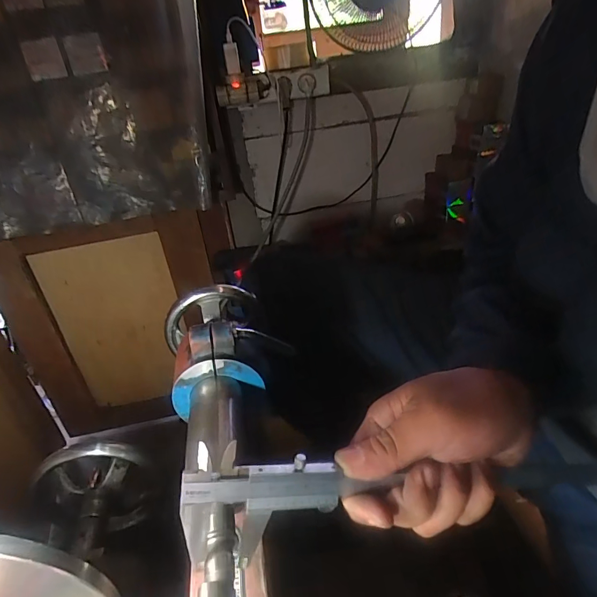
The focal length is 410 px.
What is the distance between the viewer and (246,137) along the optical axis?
966 millimetres

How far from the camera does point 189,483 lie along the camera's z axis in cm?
21.7

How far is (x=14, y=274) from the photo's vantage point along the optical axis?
1020mm

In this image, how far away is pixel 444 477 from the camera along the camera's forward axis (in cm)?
24.1

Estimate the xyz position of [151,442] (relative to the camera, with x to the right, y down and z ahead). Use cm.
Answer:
(-48.4, 47.6, 135.7)

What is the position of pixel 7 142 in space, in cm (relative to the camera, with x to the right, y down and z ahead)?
(-54.0, -28.9, 76.2)

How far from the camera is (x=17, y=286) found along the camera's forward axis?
1.044 m

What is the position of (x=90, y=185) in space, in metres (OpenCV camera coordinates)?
(-0.413, -0.225, 0.817)

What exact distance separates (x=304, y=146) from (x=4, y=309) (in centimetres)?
88.5

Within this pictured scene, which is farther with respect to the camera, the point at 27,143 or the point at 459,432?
the point at 27,143

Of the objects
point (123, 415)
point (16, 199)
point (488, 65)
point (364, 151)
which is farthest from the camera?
point (123, 415)

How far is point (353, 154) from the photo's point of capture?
3.399 ft

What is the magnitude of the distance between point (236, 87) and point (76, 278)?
599mm

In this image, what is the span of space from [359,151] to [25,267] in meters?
0.878

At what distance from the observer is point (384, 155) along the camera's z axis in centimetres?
105.6

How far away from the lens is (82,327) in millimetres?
1134

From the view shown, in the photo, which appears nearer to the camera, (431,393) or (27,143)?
(431,393)

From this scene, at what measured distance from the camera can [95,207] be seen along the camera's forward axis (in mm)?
836

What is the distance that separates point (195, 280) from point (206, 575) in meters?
0.941

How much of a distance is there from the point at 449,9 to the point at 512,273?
89.3 cm

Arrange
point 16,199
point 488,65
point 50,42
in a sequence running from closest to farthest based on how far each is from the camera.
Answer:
1. point 50,42
2. point 16,199
3. point 488,65

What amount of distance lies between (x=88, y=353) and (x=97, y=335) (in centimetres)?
7.9

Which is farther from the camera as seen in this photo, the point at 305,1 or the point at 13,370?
the point at 13,370
